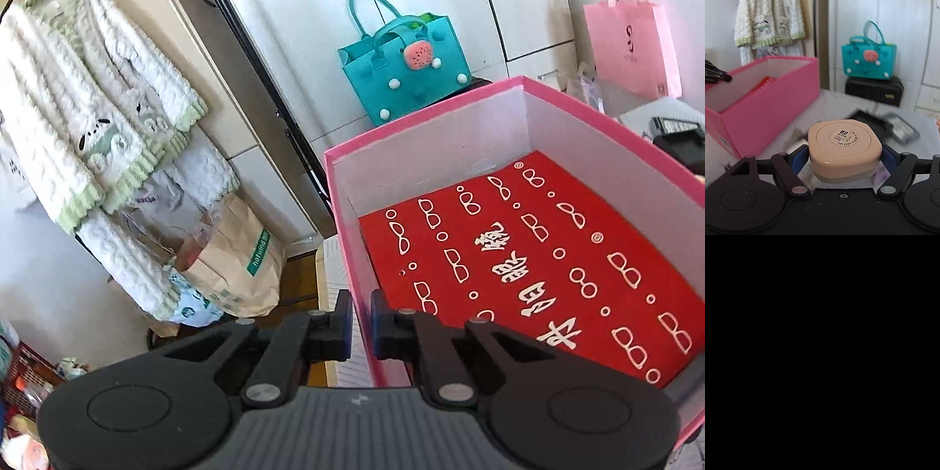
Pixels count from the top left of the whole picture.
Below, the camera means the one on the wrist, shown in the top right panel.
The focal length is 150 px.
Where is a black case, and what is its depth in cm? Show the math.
Pixel: (873, 90)
Edges: (846, 80), (903, 93)
Span in the image = √((903 - 846)² + (93 - 80)²) = 58 px
Real span ≈ 34.8 cm
Depth = focal length × real span / span in the image = 150 × 34.8 / 58 = 90.0 cm
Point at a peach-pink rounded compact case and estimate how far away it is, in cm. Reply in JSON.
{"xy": [844, 143], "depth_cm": 11.9}
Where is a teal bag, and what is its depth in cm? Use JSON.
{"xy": [868, 62], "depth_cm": 82.8}
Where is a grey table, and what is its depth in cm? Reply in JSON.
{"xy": [922, 150], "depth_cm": 25.4}
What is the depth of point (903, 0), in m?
0.686
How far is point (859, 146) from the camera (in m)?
0.116
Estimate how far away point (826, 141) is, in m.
0.122
